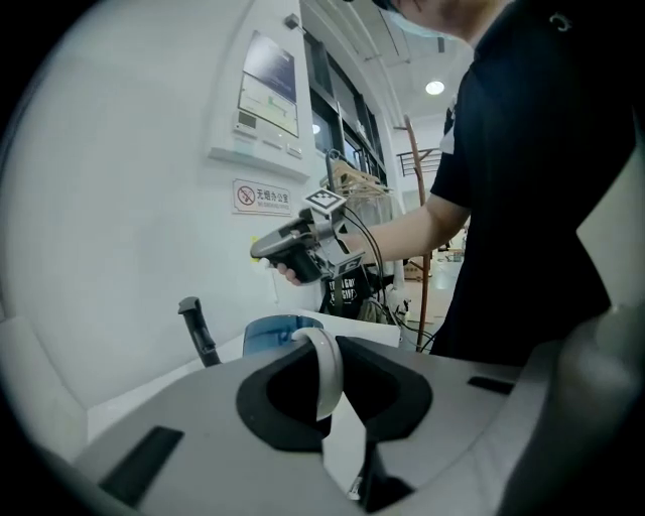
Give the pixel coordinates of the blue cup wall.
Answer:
[275,332]

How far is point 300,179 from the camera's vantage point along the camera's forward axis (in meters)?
0.647

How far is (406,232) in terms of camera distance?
0.914 ft

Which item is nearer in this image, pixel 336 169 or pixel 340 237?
pixel 340 237

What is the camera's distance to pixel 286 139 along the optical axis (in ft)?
1.679

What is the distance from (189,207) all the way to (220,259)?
16.3 centimetres

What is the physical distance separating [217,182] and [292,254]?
347 millimetres

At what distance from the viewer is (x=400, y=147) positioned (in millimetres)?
3712

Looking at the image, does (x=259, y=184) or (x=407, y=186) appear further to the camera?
(x=407, y=186)

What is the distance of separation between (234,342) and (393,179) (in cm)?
445.8

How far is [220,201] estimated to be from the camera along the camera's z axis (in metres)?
0.374

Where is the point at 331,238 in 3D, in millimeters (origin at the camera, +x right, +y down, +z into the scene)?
(10, -34, 246)

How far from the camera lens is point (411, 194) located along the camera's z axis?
3851 mm

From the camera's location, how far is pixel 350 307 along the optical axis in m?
0.654

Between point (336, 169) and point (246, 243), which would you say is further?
point (336, 169)

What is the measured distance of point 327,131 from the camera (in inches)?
60.14

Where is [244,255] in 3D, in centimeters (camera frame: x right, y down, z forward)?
(-25.1, -1.1, 44.2)

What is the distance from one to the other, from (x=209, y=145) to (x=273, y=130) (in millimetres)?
264
